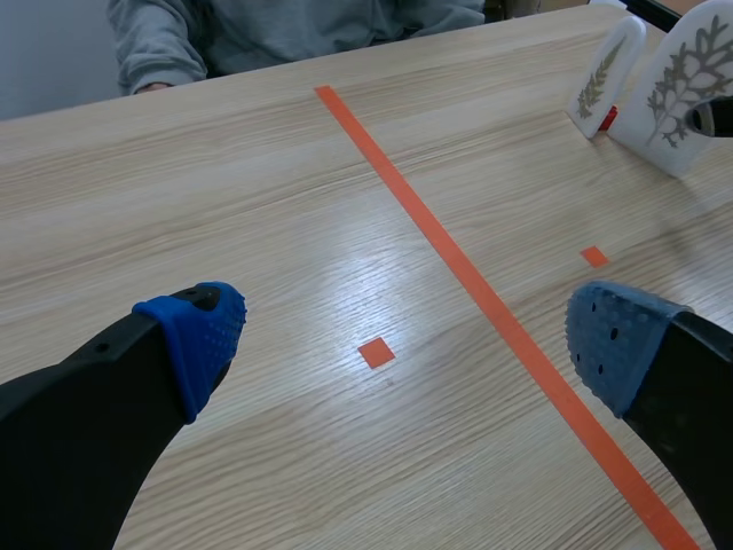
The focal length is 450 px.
Not the pixel distance, the real one: how far is the spot at pixel (477, 41) from the spot at pixel (395, 339), in inches? about 17.5 inches
Compute the depth of the spot at pixel (454, 254) in camera coordinates. (in inches) about 15.0 inches
As seen in the photo, which lies farther from the camera: the spot at pixel (133, 135) or the spot at pixel (124, 484)? the spot at pixel (133, 135)
Say the depth of the spot at pixel (477, 41). (in inches) about 22.7 inches
How far does the spot at pixel (590, 503) lie from the point of view of this shot, in inches? about 10.9 inches
